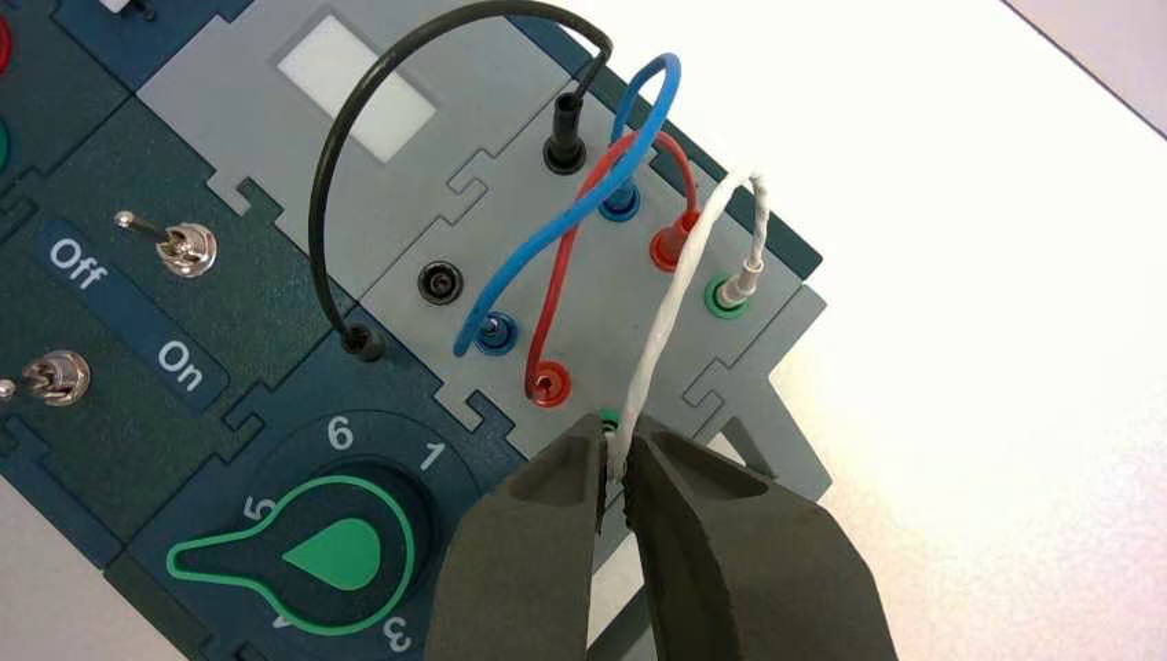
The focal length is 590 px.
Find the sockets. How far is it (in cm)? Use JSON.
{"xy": [442, 282], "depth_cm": 18.0}
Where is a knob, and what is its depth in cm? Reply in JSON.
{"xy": [310, 555], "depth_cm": 15.3}
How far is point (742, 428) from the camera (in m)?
0.183
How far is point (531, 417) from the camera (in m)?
0.179
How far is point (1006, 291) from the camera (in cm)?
27.8
